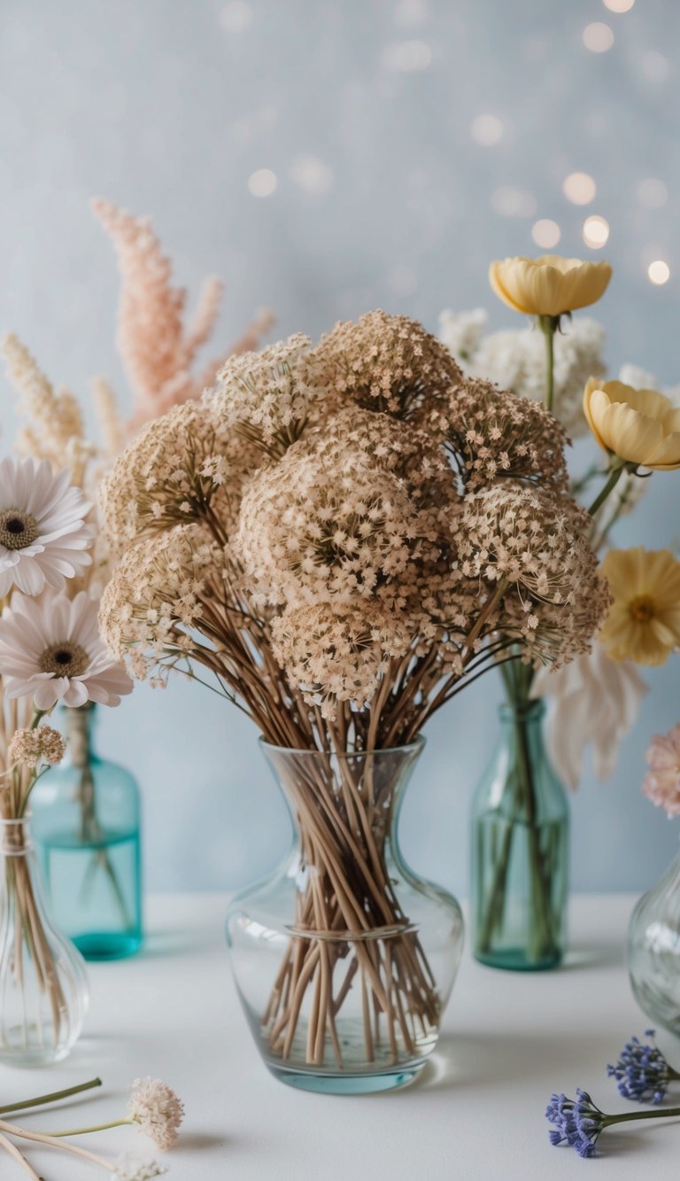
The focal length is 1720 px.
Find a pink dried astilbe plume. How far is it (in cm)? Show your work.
Pixel: (161, 319)
Edges: (116, 205), (189, 400)
Size in pixels = sqrt((189 - 116)^2 + (400 - 205)^2) = 208 px
Physical size ≈ 14.6 cm
Distance from the camera = focal length * physical size / size in pixels = 1720 * 14.6 / 208 = 120.7 cm
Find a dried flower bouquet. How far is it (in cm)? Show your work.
Pixel: (349, 602)
Edges: (336, 1056), (349, 323)
Size in pixels = sqrt((349 - 336)^2 + (1056 - 323)^2) = 733 px
Physical size ≈ 39.8 cm
Distance from the camera = focal length * physical size / size in pixels = 1720 * 39.8 / 733 = 93.4 cm
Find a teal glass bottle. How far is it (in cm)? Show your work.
Pixel: (521, 850)
Edges: (519, 970), (521, 705)
Size in pixels = sqrt((521 - 519)^2 + (970 - 705)^2) = 265 px
Physical size ≈ 18.8 cm
Distance from the camera = focal length * physical size / size in pixels = 1720 * 18.8 / 265 = 122.0 cm
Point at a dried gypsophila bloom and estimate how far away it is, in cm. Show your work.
Pixel: (328, 532)
Edges: (240, 520), (417, 543)
Size in pixels = sqrt((417 - 240)^2 + (543 - 520)^2) = 178 px
Physical size ≈ 9.0 cm
Distance from the camera = focal length * physical size / size in pixels = 1720 * 9.0 / 178 = 87.0 cm
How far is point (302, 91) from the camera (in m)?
1.319
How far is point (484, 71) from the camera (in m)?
1.313
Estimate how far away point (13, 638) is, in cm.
99.6
